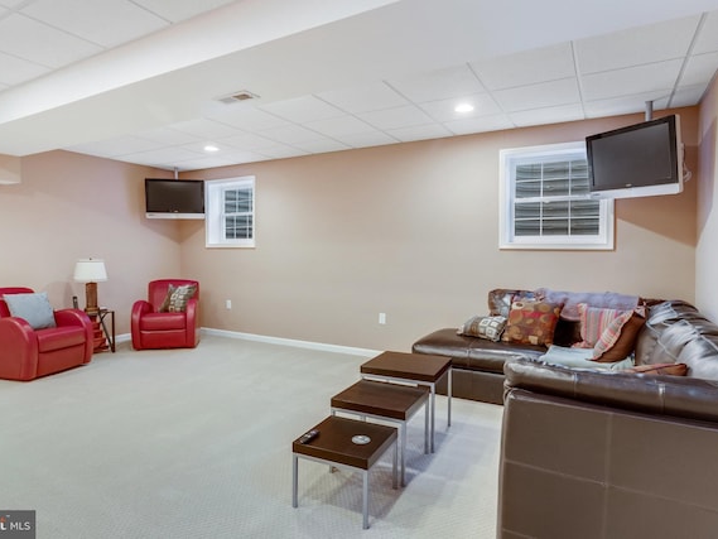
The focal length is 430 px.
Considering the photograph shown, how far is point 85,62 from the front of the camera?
2990 mm

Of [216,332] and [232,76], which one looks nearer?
[232,76]

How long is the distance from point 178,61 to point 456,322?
12.0 feet

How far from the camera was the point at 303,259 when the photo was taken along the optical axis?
5902 mm

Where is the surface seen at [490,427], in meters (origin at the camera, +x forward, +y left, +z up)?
(3.24, -0.98, -1.18)

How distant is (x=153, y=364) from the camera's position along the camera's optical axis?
4934 millimetres

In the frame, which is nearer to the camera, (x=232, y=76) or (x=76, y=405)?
(x=232, y=76)

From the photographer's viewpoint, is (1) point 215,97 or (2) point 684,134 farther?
(2) point 684,134

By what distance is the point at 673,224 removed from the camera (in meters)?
3.91

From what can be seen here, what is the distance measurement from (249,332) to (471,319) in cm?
353

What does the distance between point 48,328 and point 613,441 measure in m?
5.29

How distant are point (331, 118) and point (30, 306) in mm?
3783

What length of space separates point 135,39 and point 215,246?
4246 millimetres

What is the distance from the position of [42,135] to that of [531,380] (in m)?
4.50

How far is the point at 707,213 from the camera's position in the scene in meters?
3.43

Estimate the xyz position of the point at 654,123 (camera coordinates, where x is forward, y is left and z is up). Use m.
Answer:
(3.26, -2.20, 1.09)

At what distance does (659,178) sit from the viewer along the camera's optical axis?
3.30 m

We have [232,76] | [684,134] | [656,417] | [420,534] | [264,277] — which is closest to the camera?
[656,417]

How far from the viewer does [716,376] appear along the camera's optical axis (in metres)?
1.69

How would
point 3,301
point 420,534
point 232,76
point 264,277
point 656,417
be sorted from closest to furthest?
point 656,417
point 420,534
point 232,76
point 3,301
point 264,277

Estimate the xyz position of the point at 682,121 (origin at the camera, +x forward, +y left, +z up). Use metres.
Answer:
(3.83, -2.82, 1.29)

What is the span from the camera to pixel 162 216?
253 inches

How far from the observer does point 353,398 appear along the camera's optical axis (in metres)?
2.55
